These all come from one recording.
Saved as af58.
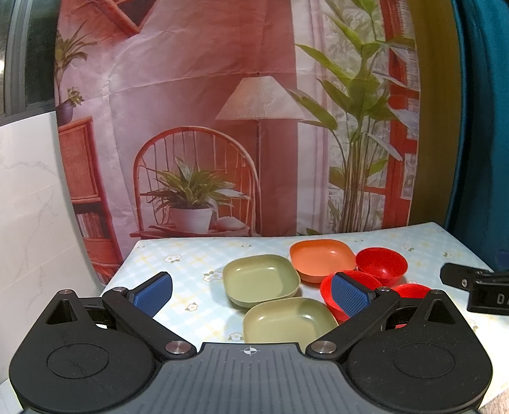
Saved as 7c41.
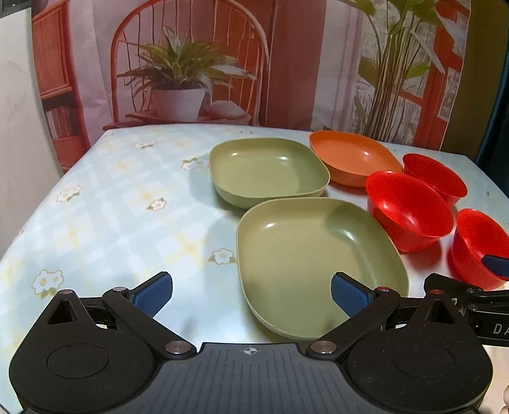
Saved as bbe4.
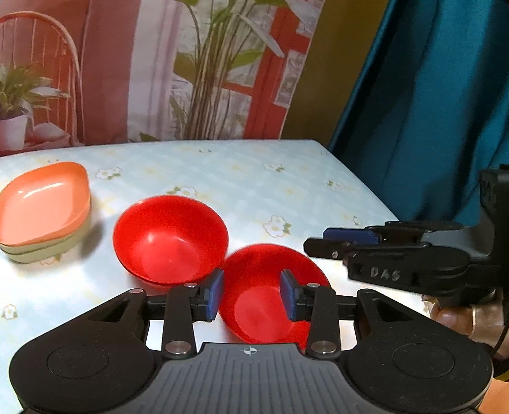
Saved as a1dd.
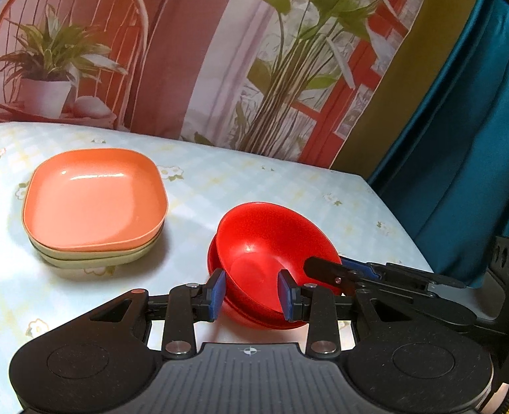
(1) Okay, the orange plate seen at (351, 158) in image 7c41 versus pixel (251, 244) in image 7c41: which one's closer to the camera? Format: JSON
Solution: {"answer": "pixel (251, 244) in image 7c41"}
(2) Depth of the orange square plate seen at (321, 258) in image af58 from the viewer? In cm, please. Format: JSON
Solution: {"answer_cm": 56.8}
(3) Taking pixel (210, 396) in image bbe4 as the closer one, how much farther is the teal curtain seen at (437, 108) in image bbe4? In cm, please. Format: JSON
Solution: {"answer_cm": 29.4}
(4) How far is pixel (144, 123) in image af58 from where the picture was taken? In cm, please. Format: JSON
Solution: {"answer_cm": 66.6}
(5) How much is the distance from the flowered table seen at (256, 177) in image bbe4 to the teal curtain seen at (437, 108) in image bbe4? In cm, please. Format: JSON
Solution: {"answer_cm": 37.3}
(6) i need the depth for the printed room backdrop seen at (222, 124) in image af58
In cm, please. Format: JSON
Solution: {"answer_cm": 66.0}
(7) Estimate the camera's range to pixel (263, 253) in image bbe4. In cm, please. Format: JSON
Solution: {"answer_cm": 24.0}
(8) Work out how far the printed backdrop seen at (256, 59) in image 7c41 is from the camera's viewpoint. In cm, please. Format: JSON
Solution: {"answer_cm": 48.2}
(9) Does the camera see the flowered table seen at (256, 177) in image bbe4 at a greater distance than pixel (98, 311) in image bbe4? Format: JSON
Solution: {"answer": true}
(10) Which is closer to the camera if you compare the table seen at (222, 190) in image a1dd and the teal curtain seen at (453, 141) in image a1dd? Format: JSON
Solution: {"answer": "table"}
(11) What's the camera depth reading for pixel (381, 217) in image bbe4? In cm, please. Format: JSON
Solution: {"answer_cm": 44.4}
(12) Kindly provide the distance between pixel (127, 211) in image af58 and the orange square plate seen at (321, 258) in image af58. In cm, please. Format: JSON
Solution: {"answer_cm": 64.9}
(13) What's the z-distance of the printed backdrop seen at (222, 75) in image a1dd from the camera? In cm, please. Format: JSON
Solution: {"answer_cm": 43.4}
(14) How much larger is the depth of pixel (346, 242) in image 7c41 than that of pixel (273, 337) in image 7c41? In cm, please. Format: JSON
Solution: {"answer_cm": 7.5}
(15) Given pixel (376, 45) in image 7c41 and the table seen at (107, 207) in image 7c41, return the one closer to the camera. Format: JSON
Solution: {"answer": "table seen at (107, 207) in image 7c41"}
